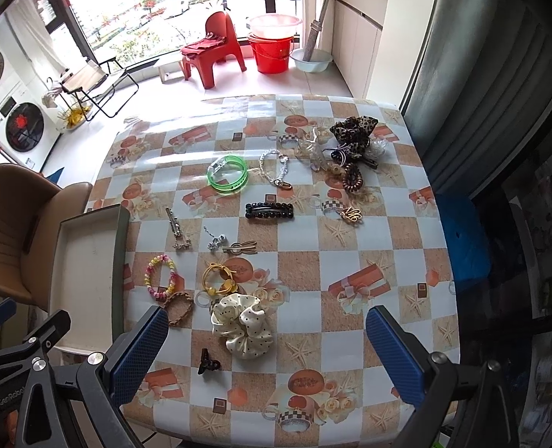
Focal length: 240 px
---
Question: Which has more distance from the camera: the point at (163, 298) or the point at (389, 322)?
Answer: the point at (163, 298)

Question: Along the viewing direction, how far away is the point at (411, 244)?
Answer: 37.0 cm.

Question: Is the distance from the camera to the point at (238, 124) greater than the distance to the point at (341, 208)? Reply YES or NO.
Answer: YES

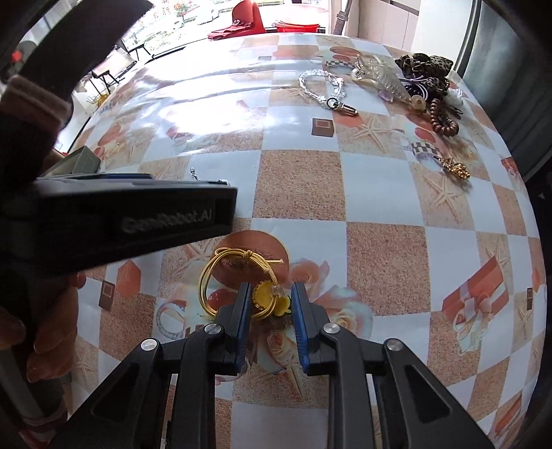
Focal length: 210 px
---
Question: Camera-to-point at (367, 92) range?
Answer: Close to 19.2 cm.

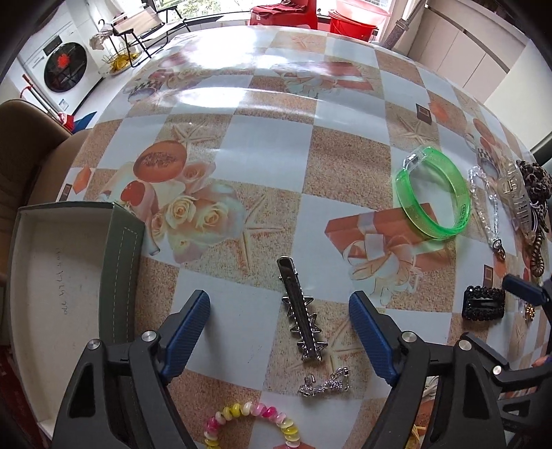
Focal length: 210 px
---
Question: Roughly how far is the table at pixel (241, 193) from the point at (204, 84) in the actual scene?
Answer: It's about 14.1 cm.

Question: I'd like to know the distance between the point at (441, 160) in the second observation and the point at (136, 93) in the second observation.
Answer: About 46.6 cm, straight-line.

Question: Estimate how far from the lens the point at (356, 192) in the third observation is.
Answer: 13.8 cm from the camera.

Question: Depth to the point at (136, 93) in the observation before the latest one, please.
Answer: The depth is 26.2 cm.

